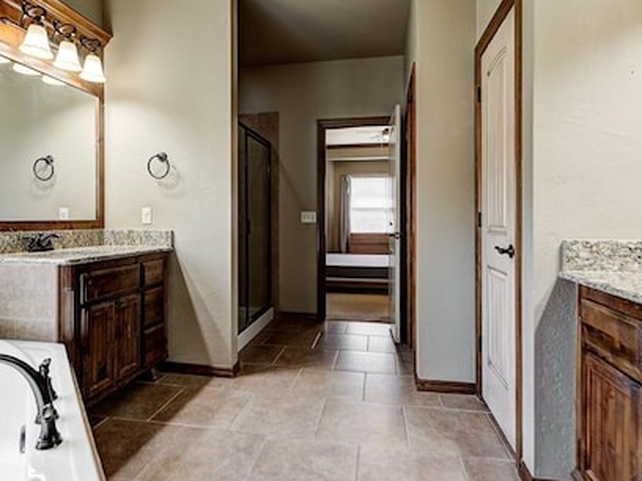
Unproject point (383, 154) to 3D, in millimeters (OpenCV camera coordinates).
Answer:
(1076, -1536, 7767)

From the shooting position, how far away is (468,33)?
2.70 meters

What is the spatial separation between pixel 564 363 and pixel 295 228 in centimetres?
334

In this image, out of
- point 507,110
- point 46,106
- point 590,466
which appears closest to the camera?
point 590,466

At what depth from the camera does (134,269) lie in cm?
253

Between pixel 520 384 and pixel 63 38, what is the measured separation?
10.5ft

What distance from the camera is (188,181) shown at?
2927mm

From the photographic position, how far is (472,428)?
7.57ft

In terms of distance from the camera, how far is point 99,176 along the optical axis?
116 inches

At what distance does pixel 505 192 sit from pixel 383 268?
4.37 metres

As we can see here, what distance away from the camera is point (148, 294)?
2.70 meters

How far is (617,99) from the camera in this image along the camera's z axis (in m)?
1.66

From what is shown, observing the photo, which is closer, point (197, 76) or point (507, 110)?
point (507, 110)

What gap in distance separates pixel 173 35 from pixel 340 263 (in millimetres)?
4347

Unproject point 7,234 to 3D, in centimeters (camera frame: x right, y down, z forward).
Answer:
(-173, -3, 224)

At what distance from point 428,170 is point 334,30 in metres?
1.91

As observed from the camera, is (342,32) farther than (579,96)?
Yes

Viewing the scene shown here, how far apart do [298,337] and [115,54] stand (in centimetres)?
276

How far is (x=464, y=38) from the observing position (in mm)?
2703

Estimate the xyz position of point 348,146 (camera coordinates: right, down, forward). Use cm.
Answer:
(46, -167, 771)

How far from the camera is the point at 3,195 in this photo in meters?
2.25

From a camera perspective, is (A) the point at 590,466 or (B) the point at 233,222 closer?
(A) the point at 590,466

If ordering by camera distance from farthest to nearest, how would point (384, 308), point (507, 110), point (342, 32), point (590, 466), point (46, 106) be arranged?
point (384, 308) > point (342, 32) > point (46, 106) > point (507, 110) > point (590, 466)
